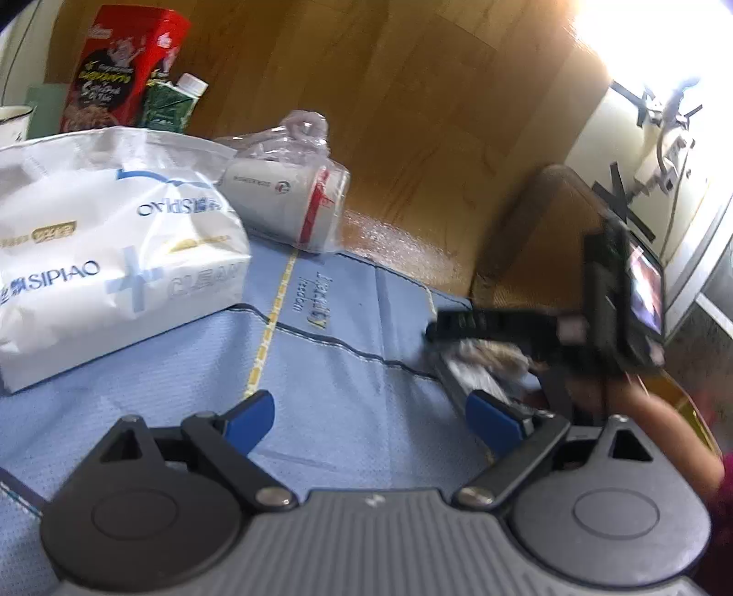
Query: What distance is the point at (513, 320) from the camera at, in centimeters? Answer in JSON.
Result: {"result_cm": 21.1}
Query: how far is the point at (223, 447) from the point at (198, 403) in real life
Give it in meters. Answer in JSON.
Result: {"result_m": 0.080}
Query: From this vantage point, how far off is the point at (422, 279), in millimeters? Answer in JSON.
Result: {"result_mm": 425}
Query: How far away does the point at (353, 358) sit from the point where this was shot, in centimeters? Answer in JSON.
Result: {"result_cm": 22.5}
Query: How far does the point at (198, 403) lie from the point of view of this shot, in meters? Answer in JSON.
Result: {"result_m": 0.140}
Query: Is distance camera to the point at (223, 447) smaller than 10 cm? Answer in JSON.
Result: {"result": true}
